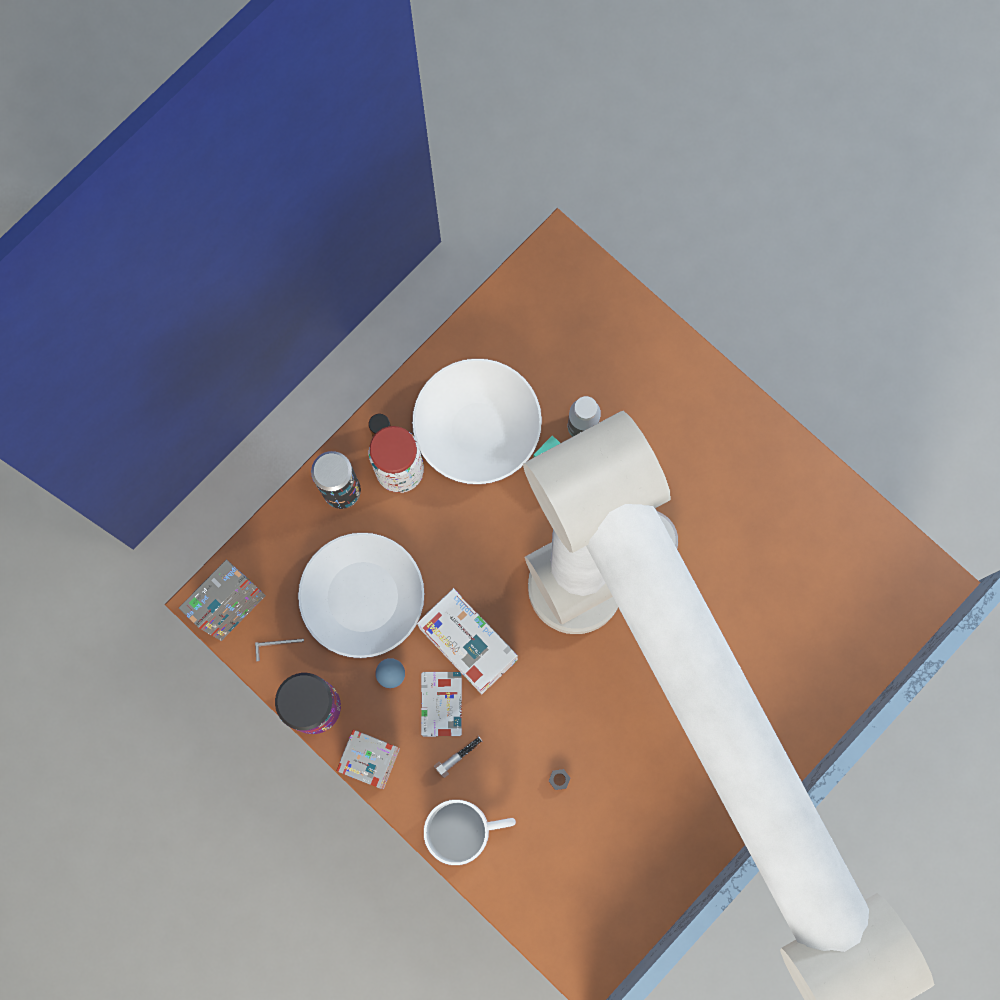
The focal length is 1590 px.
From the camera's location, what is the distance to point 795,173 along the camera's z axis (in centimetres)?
301.3

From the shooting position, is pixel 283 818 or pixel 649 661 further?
pixel 283 818

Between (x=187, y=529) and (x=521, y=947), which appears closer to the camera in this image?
(x=521, y=947)

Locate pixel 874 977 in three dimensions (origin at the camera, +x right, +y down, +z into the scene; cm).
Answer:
(34.4, 43.8, 145.9)

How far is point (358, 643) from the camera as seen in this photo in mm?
2147

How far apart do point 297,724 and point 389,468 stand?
35.0 centimetres

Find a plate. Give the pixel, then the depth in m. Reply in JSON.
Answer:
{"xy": [361, 595], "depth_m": 2.168}

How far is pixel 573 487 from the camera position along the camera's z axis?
1466mm

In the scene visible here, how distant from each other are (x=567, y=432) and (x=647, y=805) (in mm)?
520

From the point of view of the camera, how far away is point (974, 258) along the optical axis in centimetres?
297.8

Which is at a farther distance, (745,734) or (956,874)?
(956,874)

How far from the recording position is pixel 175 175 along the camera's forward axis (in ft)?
6.36

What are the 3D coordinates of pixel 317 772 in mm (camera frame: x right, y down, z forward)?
(-322, 481, 2807)

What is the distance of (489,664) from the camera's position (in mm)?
2079

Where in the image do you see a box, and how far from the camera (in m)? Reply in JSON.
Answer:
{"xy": [368, 759], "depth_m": 2.055}

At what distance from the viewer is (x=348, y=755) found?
205.6cm

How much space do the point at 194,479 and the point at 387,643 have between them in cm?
86.1

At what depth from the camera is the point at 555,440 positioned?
7.085 ft

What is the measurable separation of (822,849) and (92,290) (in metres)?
1.12
